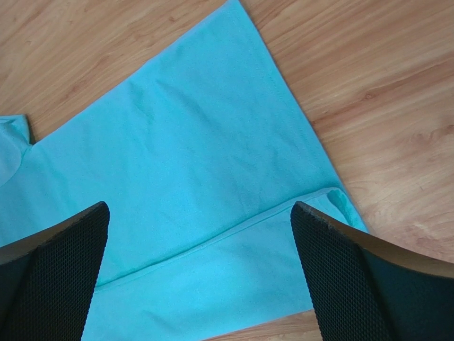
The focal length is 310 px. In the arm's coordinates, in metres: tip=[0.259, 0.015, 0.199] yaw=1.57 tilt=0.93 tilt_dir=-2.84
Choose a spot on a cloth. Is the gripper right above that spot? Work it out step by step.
Cloth: at (193, 148)
Going straight down, the gripper lands at: (272, 183)
Gap right in the picture ≈ -0.093 m
Gap up in the picture ≈ 0.041 m
Picture right, in the arm's axes = (cos(yaw), sin(yaw)) = (cos(1.57), sin(1.57)) = (0.001, 1.000)
Picture up, in the arm's axes = (-sin(yaw), cos(yaw)) = (-1.000, 0.001)
Move = gap right × picture right + gap up × picture up = -0.093 × (0.001, 1.000) + 0.041 × (-1.000, 0.001) = (-0.041, -0.093) m
New position = tip + move = (0.259, 0.015) + (-0.041, -0.093) = (0.218, -0.078) m
Distance to move = √((-0.041)² + (-0.093)²) = 0.102 m
Lined up (within 0.02 m)? 0.102 ≥ 0.02, so no
